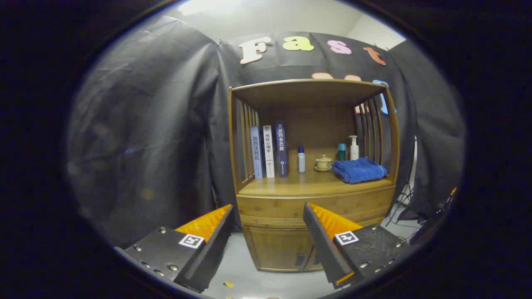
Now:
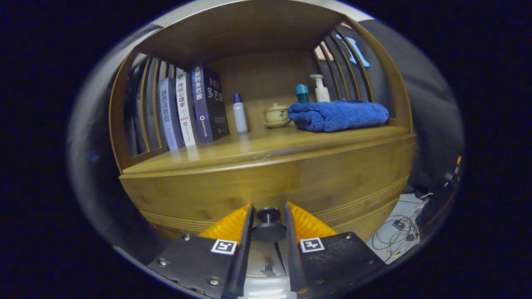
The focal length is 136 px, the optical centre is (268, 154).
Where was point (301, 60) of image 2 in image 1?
[344, 115]
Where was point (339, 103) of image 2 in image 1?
[358, 169]
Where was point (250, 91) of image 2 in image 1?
[307, 140]
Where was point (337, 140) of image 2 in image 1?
[352, 190]
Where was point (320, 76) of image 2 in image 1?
[355, 136]
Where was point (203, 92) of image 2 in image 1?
[285, 146]
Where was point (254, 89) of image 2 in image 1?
[311, 141]
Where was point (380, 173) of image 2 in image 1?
[369, 203]
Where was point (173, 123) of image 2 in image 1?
[261, 162]
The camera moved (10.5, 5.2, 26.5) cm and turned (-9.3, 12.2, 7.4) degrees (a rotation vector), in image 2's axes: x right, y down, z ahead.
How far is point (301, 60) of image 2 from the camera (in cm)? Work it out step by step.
Match in image 1: (344, 115)
Lens distortion: too large to triangulate
Estimated depth: about 39.9 cm
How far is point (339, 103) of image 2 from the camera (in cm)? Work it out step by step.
Match in image 1: (358, 169)
Lens distortion: too large to triangulate
Estimated depth: about 18.2 cm
